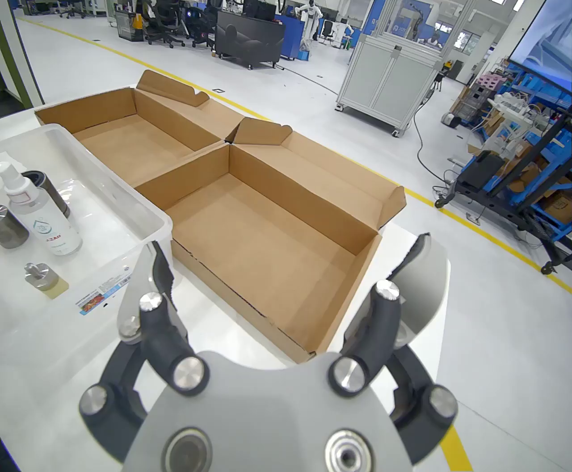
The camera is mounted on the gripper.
which is nearer, the spot at pixel 340,53 or the spot at pixel 185,212
Of the spot at pixel 340,53 and the spot at pixel 185,212, nearest the camera position is the spot at pixel 185,212.
Tell me the distance from the viewpoint to the spot at pixel 473,301. I need it in feet.
The distance between the lens and the spot at pixel 473,301 is 4 ft.
What's the distance from my viewpoint to the spot at pixel 133,56? I need it in feet.
The camera sees the spot at pixel 133,56 at a depth of 9 ft.
Guess how far the spot at pixel 212,251 is from the lens. I need it in feet.
The distance between the lens and the spot at pixel 212,251 is 1 ft.
Find the depth of the spot at pixel 262,72. I need it in feet.
In camera coordinates, the spot at pixel 262,72 has a depth of 11 ft.
